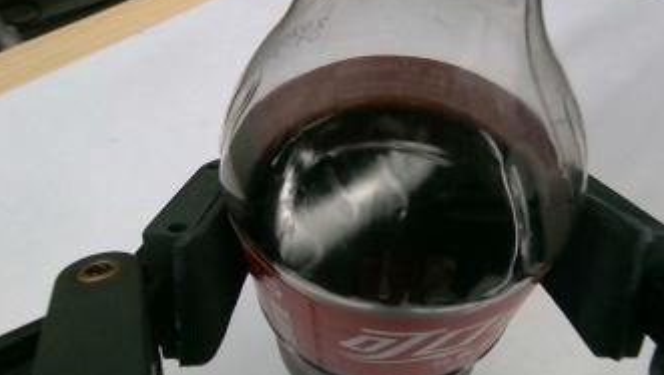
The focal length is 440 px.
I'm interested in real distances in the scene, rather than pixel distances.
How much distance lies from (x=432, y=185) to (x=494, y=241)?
1.4cm

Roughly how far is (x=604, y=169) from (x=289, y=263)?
11.41 inches

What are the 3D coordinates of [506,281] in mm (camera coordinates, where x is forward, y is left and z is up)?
(69, -28, -15)

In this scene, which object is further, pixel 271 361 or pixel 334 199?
pixel 271 361

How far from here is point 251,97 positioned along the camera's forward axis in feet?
0.247

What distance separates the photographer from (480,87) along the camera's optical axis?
0.214 ft

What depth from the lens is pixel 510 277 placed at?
0.226 feet

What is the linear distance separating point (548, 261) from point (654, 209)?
25.2cm

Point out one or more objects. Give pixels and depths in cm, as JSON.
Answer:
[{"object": "bottle", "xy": [402, 191], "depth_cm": 6.7}]

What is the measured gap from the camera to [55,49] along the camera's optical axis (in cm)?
42.0

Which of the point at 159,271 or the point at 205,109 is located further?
the point at 205,109

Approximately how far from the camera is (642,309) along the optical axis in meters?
0.075

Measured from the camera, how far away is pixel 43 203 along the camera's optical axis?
285 millimetres

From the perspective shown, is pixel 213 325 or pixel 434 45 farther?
pixel 213 325

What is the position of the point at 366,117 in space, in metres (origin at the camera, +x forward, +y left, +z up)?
(0.067, -0.005, 0.011)

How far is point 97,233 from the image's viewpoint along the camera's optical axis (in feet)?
0.885

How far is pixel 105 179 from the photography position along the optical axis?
295 millimetres

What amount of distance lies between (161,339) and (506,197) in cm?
6.3
